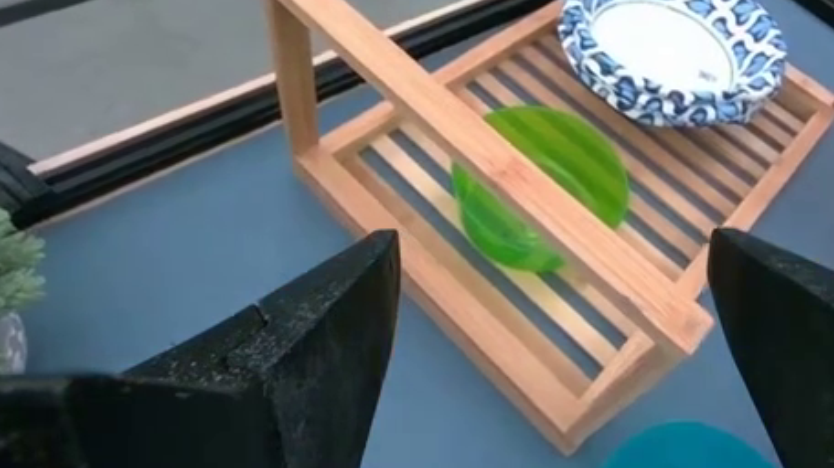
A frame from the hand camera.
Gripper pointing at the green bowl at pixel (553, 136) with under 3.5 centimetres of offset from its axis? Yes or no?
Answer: no
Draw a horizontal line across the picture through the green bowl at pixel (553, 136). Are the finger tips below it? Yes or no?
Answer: yes
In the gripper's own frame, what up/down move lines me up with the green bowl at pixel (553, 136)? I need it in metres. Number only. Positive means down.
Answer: 0.083
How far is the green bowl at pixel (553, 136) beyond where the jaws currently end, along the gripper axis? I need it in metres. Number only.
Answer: 0.323
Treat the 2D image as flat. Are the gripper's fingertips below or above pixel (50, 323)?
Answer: above
